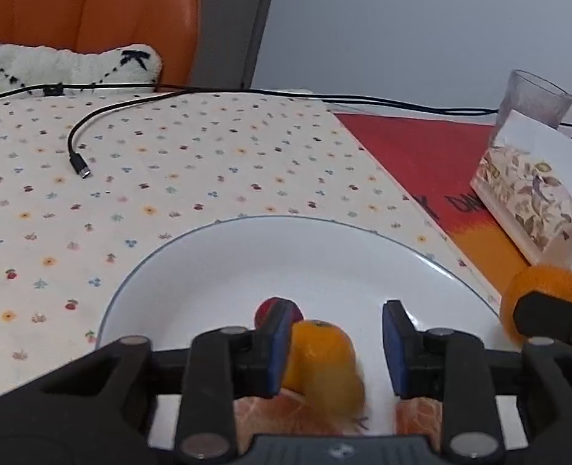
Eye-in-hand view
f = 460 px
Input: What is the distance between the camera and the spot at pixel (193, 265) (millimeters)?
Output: 229 mm.
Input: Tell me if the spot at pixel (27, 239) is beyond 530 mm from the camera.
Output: no
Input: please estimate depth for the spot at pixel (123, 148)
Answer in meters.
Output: Roughly 0.361 m.
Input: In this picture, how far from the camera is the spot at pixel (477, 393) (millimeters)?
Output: Its depth is about 74 mm.
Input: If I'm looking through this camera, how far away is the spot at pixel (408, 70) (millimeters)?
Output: That's 1030 mm.
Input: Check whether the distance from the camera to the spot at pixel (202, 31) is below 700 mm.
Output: no
